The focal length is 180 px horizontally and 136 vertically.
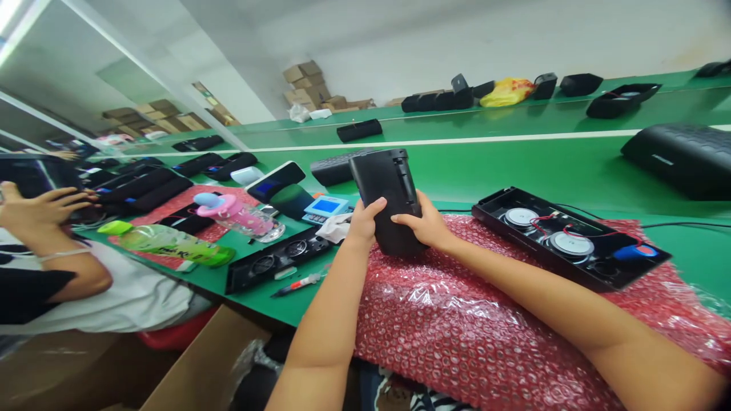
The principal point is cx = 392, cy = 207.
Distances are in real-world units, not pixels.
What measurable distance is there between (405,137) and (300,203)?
107.8 cm

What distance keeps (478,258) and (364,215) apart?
0.586ft

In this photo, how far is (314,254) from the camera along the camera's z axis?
40.0 centimetres

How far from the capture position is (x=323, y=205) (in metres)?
0.475

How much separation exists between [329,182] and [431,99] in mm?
950

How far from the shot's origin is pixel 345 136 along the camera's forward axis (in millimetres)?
915

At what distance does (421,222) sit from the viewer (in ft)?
0.853

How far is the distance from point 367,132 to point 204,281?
949 millimetres

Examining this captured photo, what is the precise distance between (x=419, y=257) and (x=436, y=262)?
0.032m

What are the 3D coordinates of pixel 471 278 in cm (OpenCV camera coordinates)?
(13.2, 15.7, 30.2)

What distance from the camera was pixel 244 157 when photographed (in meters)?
0.924

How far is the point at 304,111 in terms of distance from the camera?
145.4 centimetres

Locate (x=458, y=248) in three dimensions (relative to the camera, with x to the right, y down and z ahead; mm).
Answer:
(91, 75, 250)

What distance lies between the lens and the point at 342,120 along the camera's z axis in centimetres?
144.8

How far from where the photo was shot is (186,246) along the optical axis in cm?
39.1

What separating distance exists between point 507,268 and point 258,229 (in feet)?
1.675

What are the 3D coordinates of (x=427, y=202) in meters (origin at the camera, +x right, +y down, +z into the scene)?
(0.057, -0.012, 0.305)

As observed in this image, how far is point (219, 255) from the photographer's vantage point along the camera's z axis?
17.20 inches
